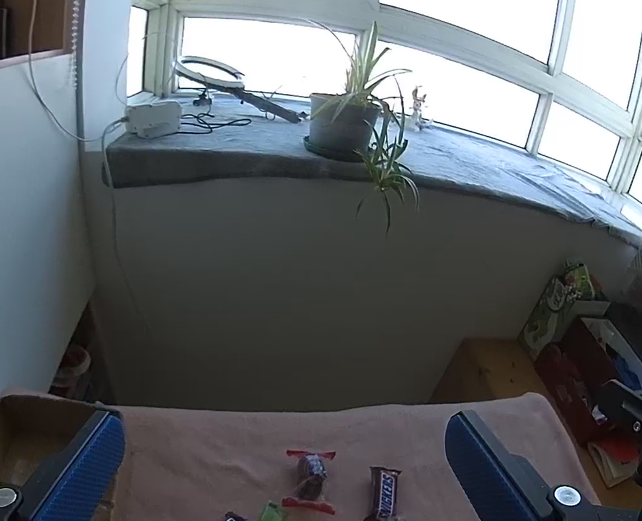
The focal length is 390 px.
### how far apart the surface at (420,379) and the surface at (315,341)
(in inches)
Roughly 14.6in

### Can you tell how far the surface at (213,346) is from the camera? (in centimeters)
Roughly 89.2cm

